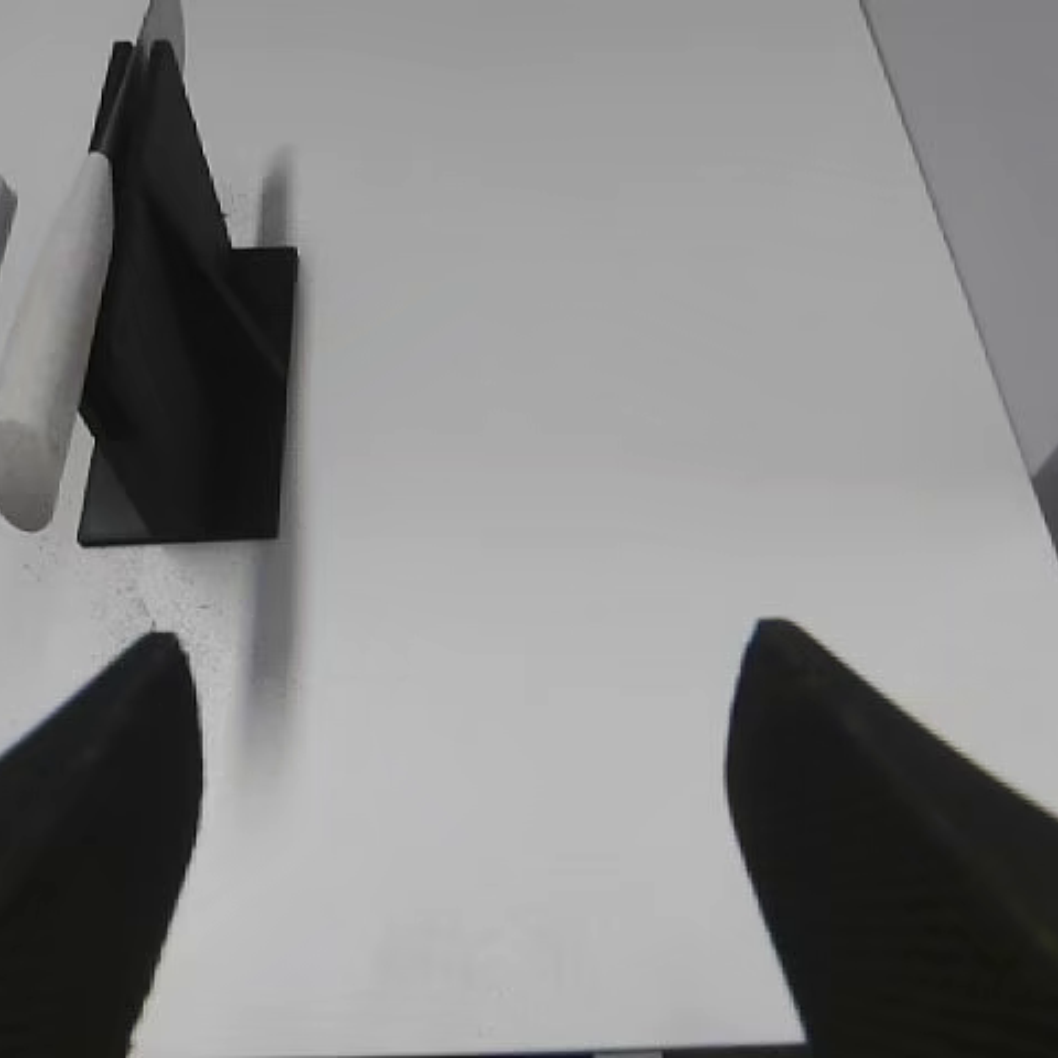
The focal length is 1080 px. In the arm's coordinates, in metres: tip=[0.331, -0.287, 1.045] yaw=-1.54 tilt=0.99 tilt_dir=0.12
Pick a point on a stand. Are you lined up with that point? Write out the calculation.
Stand: at (190, 375)
Spot straight below the gripper: (568, 1012)
Offset right in the image ≈ -0.131 m
Offset up in the image ≈ 0.222 m
Image right, in the arm's axes = (cos(yaw), sin(yaw)) = (cos(-1.54), sin(-1.54)) = (0.031, -1.000)
Image up, in the arm's axes = (-sin(yaw), cos(yaw)) = (1.000, 0.031)
Move = offset right * image right + offset up * image up = -0.131 * (0.031, -1.000) + 0.222 * (1.000, 0.031) = (0.218, 0.138) m
Target = tip + move = (0.331, -0.287) + (0.218, 0.138) = (0.549, -0.149) m
Distance to move = sqrt(0.218^2 + 0.138^2) = 0.258 m
Lined up (within 0.02 m)? 0.258 >= 0.02, so no
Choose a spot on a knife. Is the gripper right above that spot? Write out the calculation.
Knife: at (49, 362)
Spot straight below the gripper: (568, 1012)
Offset right in the image ≈ -0.126 m
Offset up in the image ≈ 0.146 m
Image right, in the arm's axes = (cos(yaw), sin(yaw)) = (cos(-1.54), sin(-1.54)) = (0.031, -1.000)
Image up, in the arm's axes = (-sin(yaw), cos(yaw)) = (1.000, 0.031)
Move = offset right * image right + offset up * image up = -0.126 * (0.031, -1.000) + 0.146 * (1.000, 0.031) = (0.142, 0.131) m
Target = tip + move = (0.331, -0.287) + (0.142, 0.131) = (0.473, -0.156) m
Distance to move = sqrt(0.142^2 + 0.131^2) = 0.193 m
Lined up (within 0.02 m)? 0.193 >= 0.02, so no
